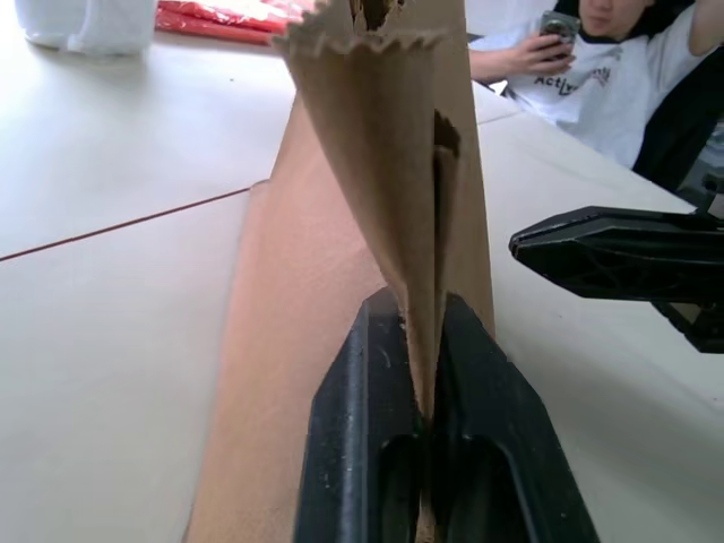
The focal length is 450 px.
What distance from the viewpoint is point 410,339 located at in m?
0.067

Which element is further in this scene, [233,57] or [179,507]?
[233,57]

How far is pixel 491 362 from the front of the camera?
6.5cm

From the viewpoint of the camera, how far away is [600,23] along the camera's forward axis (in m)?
1.034

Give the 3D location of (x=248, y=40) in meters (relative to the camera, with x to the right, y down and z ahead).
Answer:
(-0.111, -0.230, 0.438)

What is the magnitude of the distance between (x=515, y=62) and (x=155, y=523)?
1.099 m

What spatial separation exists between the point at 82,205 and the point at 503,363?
20.1cm

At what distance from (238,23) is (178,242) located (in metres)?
0.317

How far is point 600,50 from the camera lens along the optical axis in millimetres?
1028

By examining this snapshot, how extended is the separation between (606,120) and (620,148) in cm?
7.1

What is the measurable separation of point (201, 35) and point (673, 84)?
1039mm

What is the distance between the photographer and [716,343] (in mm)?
162

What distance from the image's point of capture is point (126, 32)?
1.011ft

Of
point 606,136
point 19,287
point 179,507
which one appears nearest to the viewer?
point 179,507

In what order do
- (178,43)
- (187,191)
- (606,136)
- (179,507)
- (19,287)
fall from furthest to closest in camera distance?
(606,136)
(178,43)
(187,191)
(19,287)
(179,507)

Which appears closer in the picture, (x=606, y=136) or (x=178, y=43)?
(x=178, y=43)

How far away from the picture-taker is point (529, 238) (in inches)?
6.24

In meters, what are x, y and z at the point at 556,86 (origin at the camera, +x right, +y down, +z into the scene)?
(0.451, -0.432, 1.024)

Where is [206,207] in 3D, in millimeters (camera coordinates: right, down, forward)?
(-78, -33, 225)

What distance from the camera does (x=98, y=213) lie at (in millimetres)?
197

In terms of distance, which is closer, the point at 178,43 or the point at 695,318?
the point at 695,318

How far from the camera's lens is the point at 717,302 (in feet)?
0.508

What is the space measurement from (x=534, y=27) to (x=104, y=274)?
112.9cm
